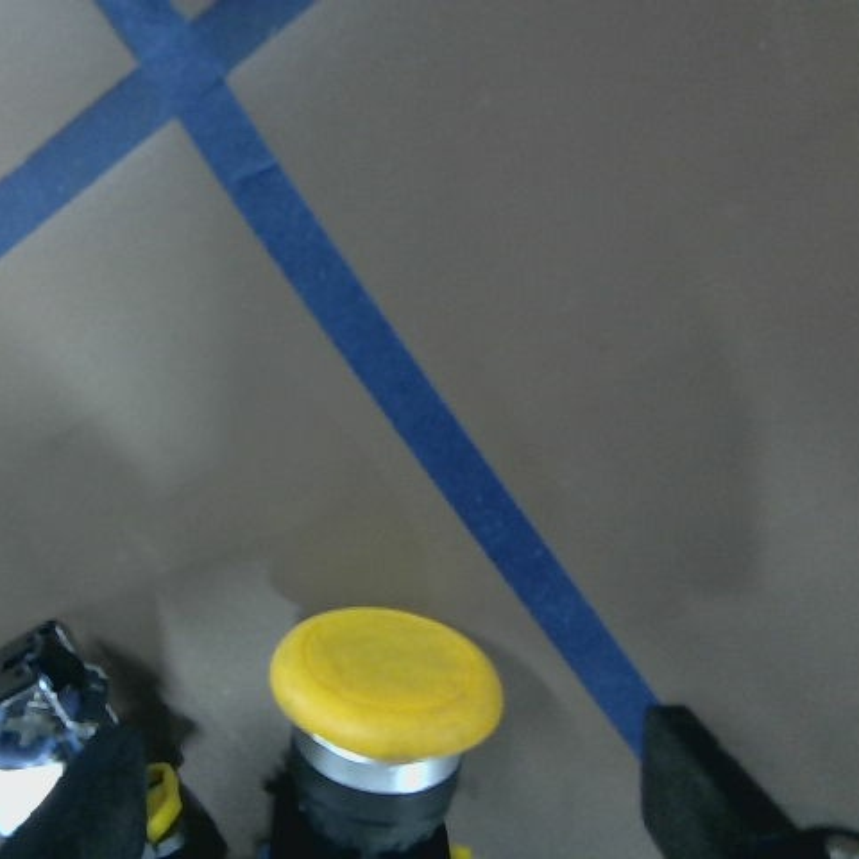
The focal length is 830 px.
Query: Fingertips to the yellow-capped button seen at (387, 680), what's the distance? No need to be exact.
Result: 3 centimetres
